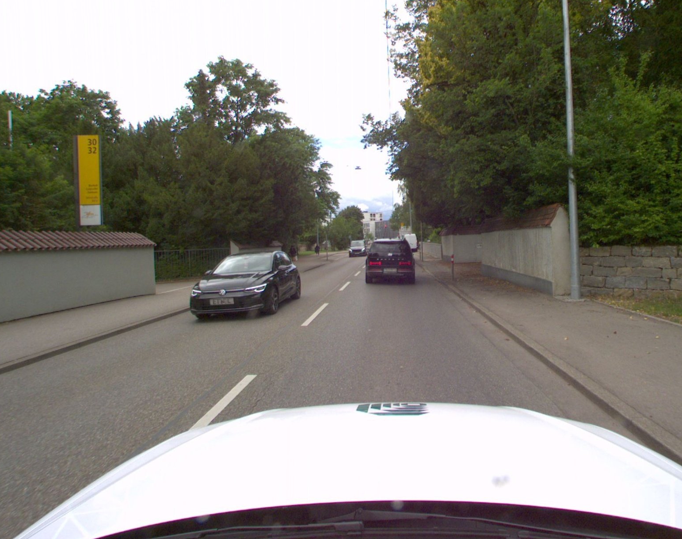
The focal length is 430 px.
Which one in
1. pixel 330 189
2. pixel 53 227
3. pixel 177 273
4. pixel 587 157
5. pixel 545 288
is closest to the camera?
pixel 587 157

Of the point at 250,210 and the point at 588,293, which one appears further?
the point at 250,210

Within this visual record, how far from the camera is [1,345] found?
7.91 m

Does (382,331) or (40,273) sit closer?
(382,331)

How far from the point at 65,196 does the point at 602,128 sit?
585 inches

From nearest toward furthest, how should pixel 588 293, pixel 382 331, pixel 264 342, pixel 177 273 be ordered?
pixel 264 342, pixel 382 331, pixel 588 293, pixel 177 273

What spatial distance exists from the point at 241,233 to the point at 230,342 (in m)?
19.8

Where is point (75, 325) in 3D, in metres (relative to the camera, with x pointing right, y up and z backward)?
(-5.48, -1.12, -9.75)

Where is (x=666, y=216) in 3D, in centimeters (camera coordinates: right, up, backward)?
(686, 108, -826)

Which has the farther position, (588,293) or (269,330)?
(588,293)

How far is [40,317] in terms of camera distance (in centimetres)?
1108

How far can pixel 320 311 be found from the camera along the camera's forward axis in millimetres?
9971

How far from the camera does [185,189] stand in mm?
24057

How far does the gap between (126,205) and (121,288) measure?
1121cm

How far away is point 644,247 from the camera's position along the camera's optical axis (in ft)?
27.9

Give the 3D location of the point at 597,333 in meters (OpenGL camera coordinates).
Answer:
(3.80, -0.93, -6.01)

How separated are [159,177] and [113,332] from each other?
18199 millimetres

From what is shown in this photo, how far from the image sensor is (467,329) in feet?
24.3

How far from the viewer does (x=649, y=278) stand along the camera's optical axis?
8.43 m

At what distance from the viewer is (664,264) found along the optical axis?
26.9ft

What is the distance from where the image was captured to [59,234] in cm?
1237

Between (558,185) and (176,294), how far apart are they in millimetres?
13056

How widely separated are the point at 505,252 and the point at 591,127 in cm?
552
